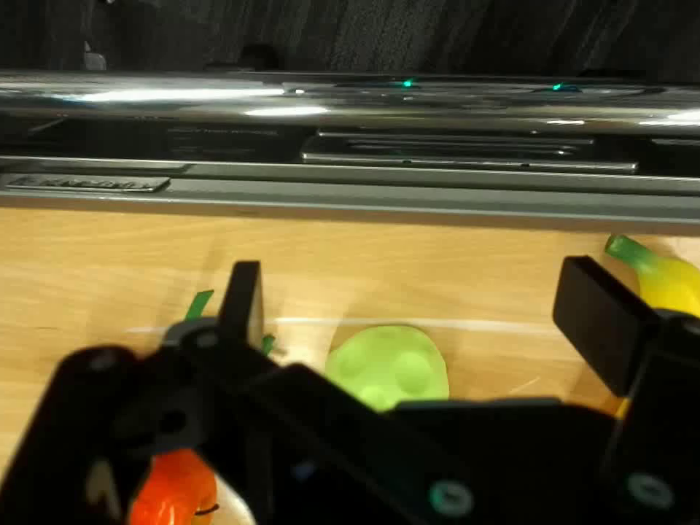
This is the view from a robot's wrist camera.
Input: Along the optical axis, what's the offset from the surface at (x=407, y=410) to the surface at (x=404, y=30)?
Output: 30.5 inches
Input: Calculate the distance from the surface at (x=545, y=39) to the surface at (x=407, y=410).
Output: 35.3 inches
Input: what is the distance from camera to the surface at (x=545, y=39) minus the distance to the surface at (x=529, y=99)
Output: 23.2 inches
